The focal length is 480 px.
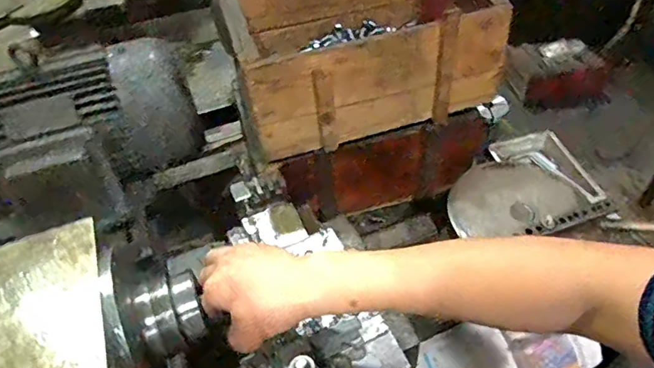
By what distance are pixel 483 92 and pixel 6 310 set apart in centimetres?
62.6

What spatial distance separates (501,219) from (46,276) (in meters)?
0.502

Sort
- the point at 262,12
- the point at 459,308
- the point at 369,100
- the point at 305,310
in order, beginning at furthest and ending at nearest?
the point at 262,12 > the point at 369,100 > the point at 305,310 > the point at 459,308

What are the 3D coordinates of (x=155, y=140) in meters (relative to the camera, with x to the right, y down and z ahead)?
(-0.241, -0.063, 0.691)

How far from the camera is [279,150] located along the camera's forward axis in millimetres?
639

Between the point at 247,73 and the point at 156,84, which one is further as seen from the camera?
the point at 156,84

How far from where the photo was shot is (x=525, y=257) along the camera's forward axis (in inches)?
13.24

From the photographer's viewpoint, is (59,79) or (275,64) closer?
(275,64)

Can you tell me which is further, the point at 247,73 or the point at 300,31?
the point at 300,31

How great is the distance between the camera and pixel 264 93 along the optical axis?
58.5cm

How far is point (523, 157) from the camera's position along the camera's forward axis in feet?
2.796

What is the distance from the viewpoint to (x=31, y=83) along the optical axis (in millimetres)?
636

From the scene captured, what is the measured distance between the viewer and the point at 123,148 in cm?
66.5

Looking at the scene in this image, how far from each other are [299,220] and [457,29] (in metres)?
0.317

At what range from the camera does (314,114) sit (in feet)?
2.056

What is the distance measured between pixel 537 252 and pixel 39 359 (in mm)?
367

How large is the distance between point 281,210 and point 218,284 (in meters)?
0.217

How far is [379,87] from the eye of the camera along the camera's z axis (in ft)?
2.076

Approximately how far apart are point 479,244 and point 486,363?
1.015ft

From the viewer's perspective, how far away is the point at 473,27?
0.614 metres

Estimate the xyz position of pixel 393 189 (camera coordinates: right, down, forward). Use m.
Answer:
(0.112, 0.009, 0.800)

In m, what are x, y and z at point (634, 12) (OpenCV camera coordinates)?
(1.176, -0.656, 1.765)

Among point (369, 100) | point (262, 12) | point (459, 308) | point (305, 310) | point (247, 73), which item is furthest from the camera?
point (262, 12)
